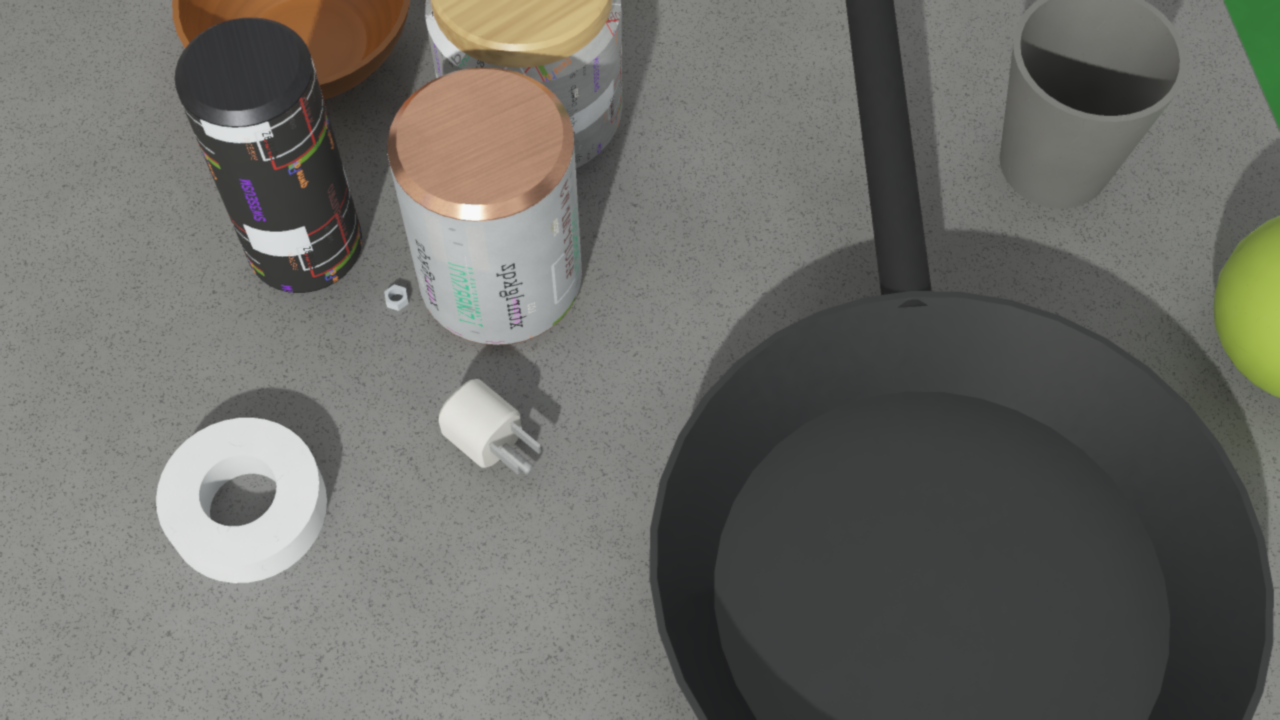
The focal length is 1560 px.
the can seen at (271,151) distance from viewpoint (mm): 611
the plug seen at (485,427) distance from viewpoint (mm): 644
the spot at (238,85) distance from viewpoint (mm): 597
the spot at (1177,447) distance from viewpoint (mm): 637
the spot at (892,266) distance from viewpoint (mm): 664
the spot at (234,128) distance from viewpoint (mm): 594
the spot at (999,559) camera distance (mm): 646
